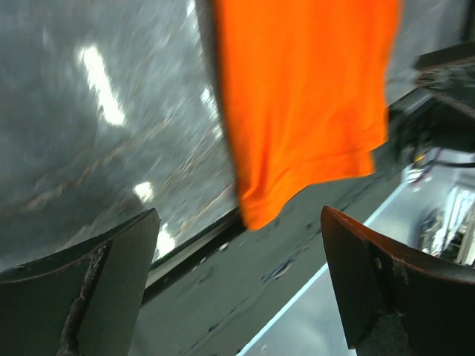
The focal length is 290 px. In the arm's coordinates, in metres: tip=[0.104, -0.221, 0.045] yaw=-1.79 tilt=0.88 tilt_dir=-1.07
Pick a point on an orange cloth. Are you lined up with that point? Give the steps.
Orange cloth: at (304, 62)
Spot straight below the gripper: (197, 194)
Offset right in the image ≈ 0.078 m
Offset up in the image ≈ 0.075 m
Image right, in the arm's axes = (cos(yaw), sin(yaw)) = (cos(-1.79), sin(-1.79)) = (-0.217, -0.976)
Image up, in the arm's axes = (-sin(yaw), cos(yaw)) = (0.976, -0.217)
Move = offset right × image right + offset up × image up = 0.078 × (-0.217, -0.976) + 0.075 × (0.976, -0.217) = (0.056, -0.092) m
Target = tip + move = (0.104, -0.221) + (0.056, -0.092) = (0.160, -0.313) m
Length of the move = √(0.056² + (-0.092)²) = 0.108 m
Lined up (within 0.02 m)? 0.108 ≥ 0.02, so no
